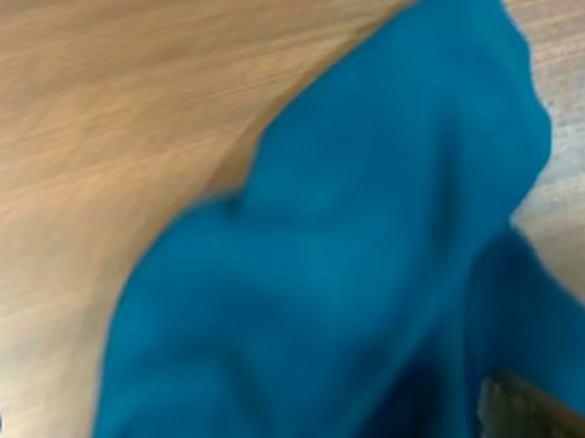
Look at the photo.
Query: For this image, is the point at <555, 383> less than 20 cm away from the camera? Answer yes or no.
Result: No.
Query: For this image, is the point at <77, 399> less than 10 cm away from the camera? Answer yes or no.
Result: No.
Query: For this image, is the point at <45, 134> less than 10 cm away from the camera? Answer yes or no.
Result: No.
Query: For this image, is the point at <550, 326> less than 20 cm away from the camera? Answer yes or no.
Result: No.
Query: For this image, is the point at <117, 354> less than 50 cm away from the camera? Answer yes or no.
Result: Yes.
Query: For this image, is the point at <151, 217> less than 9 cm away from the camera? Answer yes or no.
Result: No.
